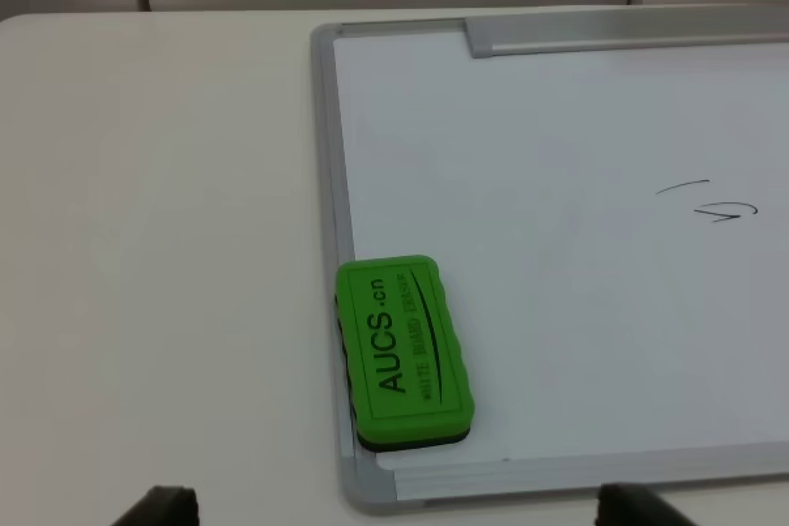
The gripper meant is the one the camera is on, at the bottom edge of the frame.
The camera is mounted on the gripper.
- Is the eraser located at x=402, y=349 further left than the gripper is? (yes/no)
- No
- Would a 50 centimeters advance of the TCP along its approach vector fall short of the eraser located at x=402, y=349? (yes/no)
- No
